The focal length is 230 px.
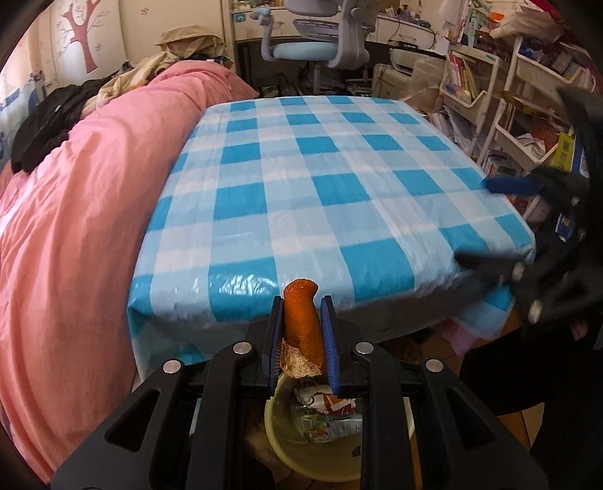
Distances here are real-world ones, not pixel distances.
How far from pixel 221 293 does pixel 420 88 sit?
1.216 meters

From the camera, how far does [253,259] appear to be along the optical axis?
192 mm

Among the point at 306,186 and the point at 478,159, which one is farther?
the point at 478,159

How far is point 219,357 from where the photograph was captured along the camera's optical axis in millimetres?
72

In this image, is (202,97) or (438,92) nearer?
(202,97)

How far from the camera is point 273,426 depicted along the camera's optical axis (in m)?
0.238

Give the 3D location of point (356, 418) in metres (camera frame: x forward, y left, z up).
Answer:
(0.368, -0.115, -0.352)

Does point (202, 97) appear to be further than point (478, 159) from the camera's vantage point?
No

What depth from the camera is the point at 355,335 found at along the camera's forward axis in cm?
9.0

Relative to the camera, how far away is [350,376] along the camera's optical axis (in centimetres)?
6.8

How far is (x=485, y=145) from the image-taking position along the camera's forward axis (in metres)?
0.631

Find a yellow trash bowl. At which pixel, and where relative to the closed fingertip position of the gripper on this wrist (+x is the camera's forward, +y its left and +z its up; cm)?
(275,434), offset (10.0, 3.2, -21.4)

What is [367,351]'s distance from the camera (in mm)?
75

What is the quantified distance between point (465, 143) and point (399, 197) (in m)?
0.899

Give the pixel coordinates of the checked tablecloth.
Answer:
[320,181]

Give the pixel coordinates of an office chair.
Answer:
(313,42)

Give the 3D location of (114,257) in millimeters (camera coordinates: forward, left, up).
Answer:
(182, 191, -12)

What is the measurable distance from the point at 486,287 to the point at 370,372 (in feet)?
0.958

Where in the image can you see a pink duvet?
(75, 211)

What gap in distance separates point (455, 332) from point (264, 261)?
0.379 metres

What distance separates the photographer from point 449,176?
28.1 centimetres
